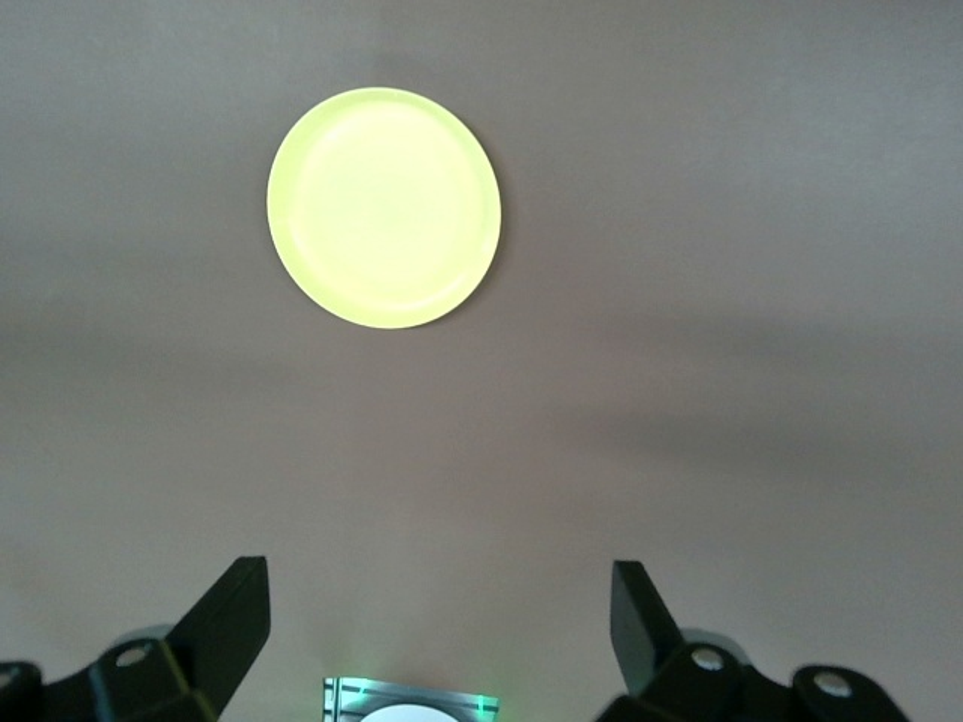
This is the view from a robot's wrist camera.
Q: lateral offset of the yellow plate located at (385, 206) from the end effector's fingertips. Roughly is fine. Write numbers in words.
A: left by seven centimetres
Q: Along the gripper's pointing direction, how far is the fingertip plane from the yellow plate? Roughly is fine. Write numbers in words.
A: thirty-two centimetres
